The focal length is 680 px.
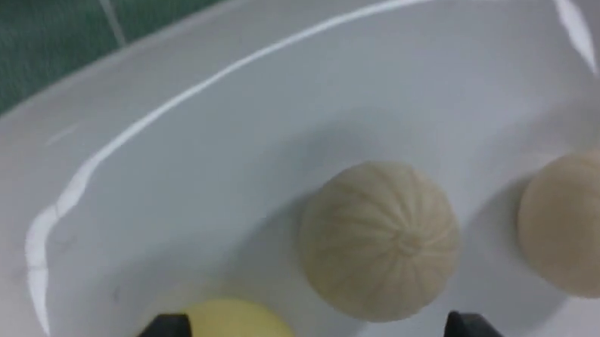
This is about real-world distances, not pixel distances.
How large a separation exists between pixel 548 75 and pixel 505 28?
0.027m

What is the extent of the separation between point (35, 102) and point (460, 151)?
147 mm

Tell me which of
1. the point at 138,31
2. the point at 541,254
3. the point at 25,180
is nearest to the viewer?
the point at 25,180

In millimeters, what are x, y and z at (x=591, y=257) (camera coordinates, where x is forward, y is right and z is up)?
(229, 97, -30)

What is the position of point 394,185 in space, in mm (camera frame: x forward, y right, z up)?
(211, 29, -5)

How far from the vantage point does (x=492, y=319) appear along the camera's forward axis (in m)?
0.258

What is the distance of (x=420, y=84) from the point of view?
24.5 cm

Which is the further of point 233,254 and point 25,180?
point 233,254

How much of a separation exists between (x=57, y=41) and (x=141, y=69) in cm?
3.0

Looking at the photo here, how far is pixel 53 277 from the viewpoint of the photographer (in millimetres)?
208

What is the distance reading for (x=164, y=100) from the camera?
0.706ft

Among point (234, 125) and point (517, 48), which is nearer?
point (234, 125)

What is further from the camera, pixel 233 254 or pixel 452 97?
pixel 452 97

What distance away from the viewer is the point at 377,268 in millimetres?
204

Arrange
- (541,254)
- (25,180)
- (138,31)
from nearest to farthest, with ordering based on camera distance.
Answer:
(25,180) → (138,31) → (541,254)

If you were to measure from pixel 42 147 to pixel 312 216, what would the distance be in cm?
8.4

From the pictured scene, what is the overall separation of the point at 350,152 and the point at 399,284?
2.12 inches

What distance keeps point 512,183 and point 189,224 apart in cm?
12.2

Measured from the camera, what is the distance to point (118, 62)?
0.200 m

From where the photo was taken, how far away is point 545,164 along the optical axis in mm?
262

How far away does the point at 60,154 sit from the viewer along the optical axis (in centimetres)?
20.4

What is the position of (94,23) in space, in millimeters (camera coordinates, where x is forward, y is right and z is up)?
(217, -65, 46)

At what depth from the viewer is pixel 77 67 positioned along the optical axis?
21.5 centimetres
